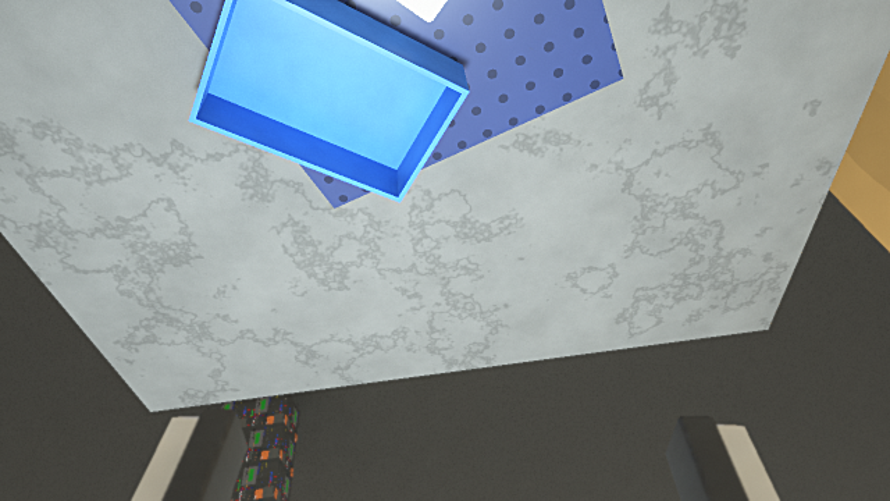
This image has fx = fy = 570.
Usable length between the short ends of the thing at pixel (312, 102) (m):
0.133
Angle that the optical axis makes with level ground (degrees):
47
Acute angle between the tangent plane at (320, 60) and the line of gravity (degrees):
90
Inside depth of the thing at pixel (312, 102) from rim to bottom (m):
0.033
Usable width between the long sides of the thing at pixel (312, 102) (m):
0.086
